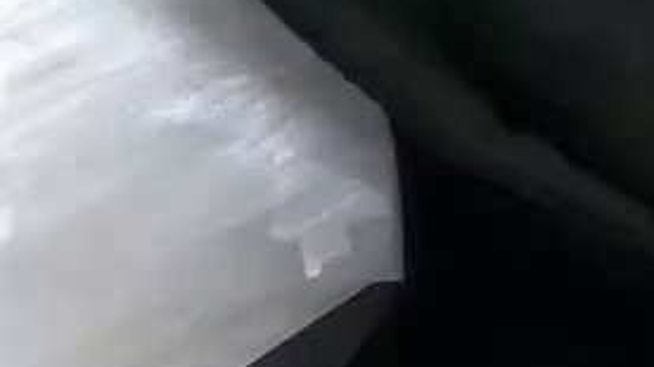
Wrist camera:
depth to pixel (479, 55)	0.098 metres
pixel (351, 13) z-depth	0.096 metres
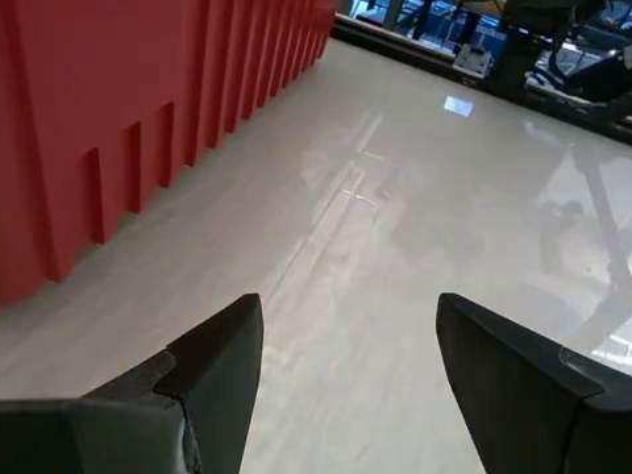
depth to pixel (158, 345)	0.209 metres
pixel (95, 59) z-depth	0.175 metres
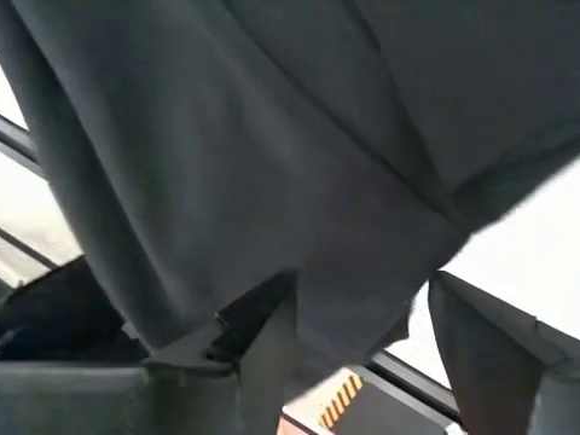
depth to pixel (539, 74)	0.084 metres
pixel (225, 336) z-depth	0.067 metres
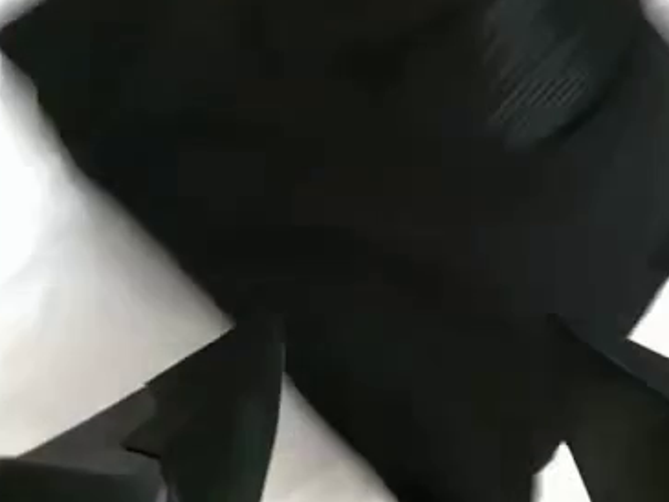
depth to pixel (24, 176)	0.183 metres
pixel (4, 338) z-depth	0.181 metres
